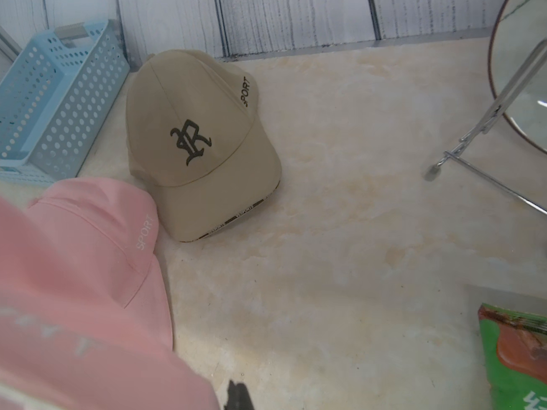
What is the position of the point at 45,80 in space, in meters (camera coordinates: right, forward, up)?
(-0.461, 0.513, 0.235)

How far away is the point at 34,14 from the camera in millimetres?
482

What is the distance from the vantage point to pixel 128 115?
326 millimetres

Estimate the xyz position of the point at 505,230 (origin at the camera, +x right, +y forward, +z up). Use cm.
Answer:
(19.5, 28.1, -2.2)

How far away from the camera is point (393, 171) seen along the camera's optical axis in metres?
0.33

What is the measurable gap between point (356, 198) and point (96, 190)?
0.28m

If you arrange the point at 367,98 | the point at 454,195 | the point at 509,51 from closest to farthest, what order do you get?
the point at 509,51
the point at 454,195
the point at 367,98

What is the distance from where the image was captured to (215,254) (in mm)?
317

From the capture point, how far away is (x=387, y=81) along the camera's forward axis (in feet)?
1.26

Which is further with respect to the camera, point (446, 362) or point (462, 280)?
point (462, 280)

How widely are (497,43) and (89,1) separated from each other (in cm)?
55.5

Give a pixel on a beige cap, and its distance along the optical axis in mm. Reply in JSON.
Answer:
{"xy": [195, 144], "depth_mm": 319}

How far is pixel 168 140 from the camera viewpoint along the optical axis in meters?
0.31

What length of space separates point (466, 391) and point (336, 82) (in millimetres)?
332

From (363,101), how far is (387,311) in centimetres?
23.3

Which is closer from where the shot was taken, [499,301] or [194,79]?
[499,301]

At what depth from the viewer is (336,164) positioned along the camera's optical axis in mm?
342

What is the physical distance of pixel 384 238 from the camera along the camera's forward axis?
0.29 m
